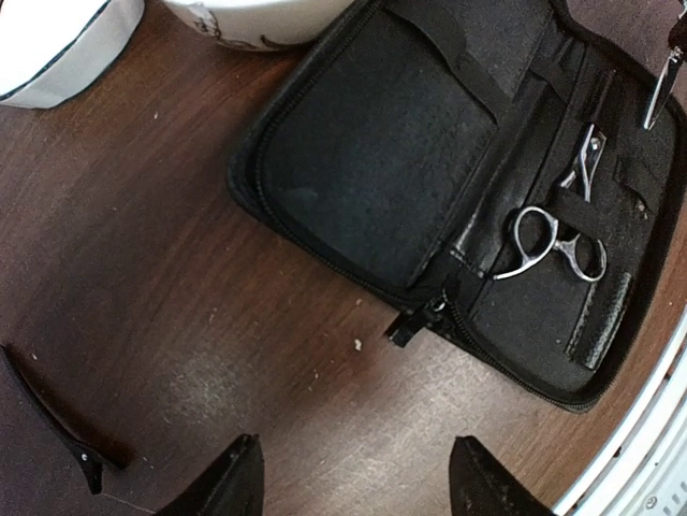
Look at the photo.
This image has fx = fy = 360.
<question>which direction should the robot hand go, and how much, to face the case seen at (435,117) straight on
I need it in mm. Return JSON. Use signs: + is left and up.</question>
<answer>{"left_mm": -34, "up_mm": 87}</answer>
<question>which direction should the robot hand go, and how much, to face the white bowl seen at (239,24) straight on
I need it in mm. Return JSON. Use signs: + is left and up.</question>
<answer>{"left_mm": 48, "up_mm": 128}</answer>
<question>How far does the hand need to go straight ahead to be even with the case seen at (435,117) in mm? Return JSON.</question>
<answer>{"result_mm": 95}</answer>
<question>How far ahead of the fingertips is the white bowl seen at (239,24), measured along the gripper's pointing direction in mm? Return JSON.</question>
<answer>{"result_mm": 85}</answer>
